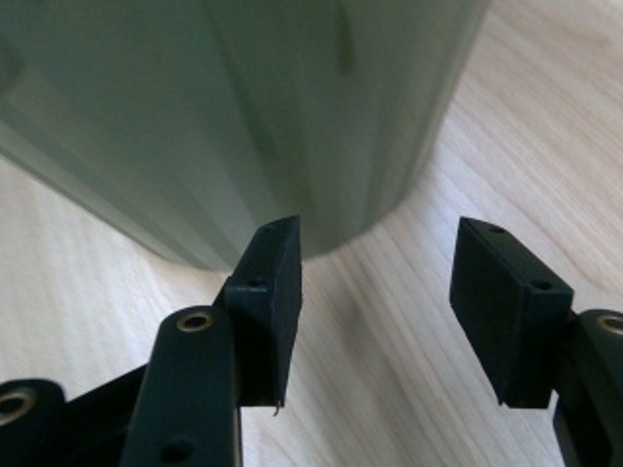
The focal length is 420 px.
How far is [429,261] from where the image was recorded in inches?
6.26

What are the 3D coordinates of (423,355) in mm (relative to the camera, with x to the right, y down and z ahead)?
(39, 42, 144)

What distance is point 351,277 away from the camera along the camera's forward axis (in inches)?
6.28

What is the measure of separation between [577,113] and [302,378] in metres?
0.17

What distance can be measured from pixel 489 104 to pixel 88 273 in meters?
0.19

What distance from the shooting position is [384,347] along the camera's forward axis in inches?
5.77

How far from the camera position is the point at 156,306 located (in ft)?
0.53

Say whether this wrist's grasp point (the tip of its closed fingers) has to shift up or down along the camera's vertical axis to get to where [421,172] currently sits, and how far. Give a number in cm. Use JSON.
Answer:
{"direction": "up", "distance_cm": 3.2}

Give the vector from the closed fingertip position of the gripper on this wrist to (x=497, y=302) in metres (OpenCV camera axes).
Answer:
(0.020, 0.007, -0.034)

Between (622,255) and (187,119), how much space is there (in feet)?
0.52

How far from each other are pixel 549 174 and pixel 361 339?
10.5cm

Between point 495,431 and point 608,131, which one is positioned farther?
point 608,131

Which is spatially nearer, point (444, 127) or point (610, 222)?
point (610, 222)

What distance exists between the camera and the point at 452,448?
13.0 cm

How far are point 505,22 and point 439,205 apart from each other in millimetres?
118

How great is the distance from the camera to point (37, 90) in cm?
8.2

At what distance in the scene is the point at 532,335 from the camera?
0.07 meters

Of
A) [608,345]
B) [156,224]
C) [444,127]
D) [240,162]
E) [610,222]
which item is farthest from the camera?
[444,127]

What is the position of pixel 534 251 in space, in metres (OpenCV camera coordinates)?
(0.085, 0.007, 0.156)

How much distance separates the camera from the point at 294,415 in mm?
140

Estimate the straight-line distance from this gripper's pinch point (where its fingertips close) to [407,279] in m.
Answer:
0.05

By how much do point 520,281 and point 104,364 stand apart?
5.64 inches

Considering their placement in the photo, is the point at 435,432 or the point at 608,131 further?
the point at 608,131

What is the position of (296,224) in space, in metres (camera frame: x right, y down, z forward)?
(-0.003, -0.002, 0.105)

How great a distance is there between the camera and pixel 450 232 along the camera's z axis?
0.16m

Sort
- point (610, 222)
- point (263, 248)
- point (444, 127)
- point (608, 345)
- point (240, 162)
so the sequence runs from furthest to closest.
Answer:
1. point (444, 127)
2. point (610, 222)
3. point (240, 162)
4. point (263, 248)
5. point (608, 345)

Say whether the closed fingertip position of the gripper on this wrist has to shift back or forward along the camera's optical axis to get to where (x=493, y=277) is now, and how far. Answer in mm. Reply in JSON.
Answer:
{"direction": "back", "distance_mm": 32}
